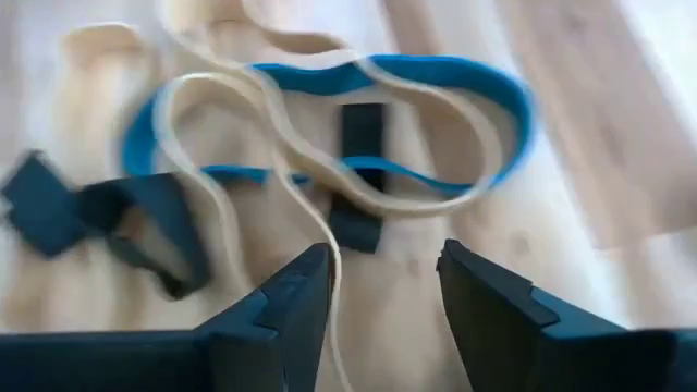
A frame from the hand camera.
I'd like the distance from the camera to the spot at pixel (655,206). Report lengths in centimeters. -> 11.6 centimeters
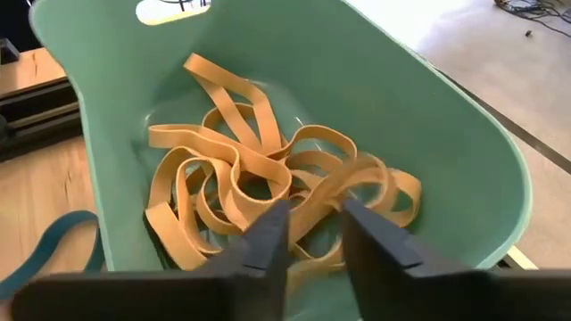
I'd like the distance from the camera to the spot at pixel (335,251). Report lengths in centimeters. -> 19.2 centimeters
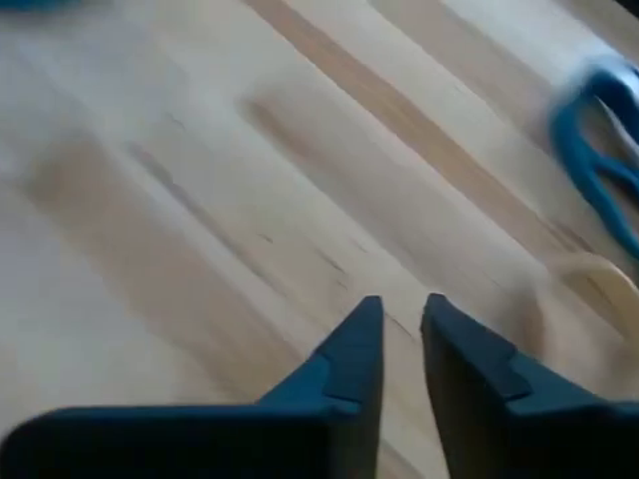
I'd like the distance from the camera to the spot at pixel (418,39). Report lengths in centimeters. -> 21.2 centimeters
